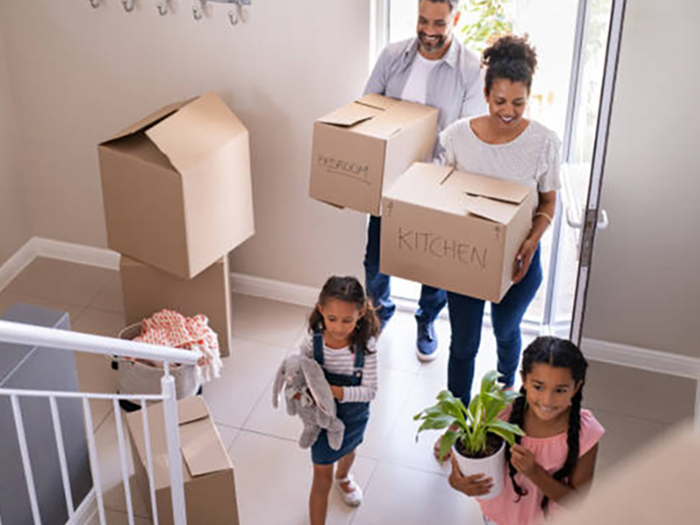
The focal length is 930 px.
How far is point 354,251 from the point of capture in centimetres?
371

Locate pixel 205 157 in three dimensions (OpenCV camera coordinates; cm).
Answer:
(-49, -36, 315)

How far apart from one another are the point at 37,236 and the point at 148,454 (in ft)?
7.28

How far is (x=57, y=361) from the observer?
2613mm

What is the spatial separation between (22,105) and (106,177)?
2.80 feet

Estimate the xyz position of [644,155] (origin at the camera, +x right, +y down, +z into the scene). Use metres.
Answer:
(0.96, -0.35, 3.05)

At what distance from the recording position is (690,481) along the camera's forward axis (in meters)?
0.33

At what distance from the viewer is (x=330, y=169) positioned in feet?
9.84

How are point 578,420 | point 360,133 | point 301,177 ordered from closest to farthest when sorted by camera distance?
point 578,420 < point 360,133 < point 301,177

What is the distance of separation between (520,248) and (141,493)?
1.36 metres

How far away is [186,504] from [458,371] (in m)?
0.96

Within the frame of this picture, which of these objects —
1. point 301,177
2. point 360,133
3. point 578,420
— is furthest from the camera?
point 301,177

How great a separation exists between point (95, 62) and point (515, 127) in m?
1.83

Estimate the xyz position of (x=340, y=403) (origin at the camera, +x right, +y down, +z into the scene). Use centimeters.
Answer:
(-3, 38, 252)

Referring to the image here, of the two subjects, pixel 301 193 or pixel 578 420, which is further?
pixel 301 193

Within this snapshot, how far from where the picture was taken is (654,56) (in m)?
2.93

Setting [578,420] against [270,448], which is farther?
[270,448]

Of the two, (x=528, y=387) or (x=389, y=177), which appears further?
(x=389, y=177)

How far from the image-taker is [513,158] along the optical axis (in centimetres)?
268

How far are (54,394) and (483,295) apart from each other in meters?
1.32

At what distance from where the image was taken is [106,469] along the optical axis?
10.0 ft

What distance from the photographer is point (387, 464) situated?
10.1 ft

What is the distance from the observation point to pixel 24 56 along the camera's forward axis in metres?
3.75
